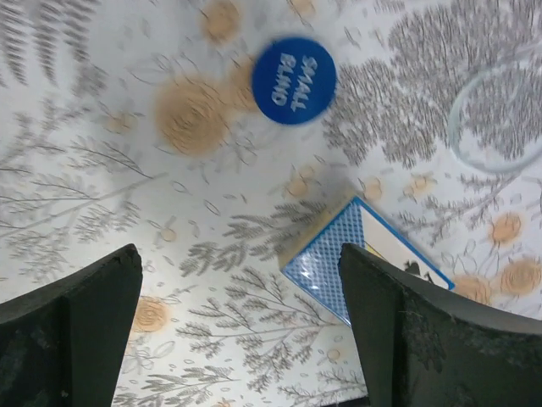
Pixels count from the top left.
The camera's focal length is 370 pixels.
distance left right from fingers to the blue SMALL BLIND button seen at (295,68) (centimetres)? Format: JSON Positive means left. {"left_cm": -3.1}
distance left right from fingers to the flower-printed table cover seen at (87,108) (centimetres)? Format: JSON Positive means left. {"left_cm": 9.2}
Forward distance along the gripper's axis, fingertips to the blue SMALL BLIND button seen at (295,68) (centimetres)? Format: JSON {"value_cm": 11.1}
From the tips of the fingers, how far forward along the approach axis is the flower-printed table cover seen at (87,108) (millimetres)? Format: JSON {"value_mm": 104}
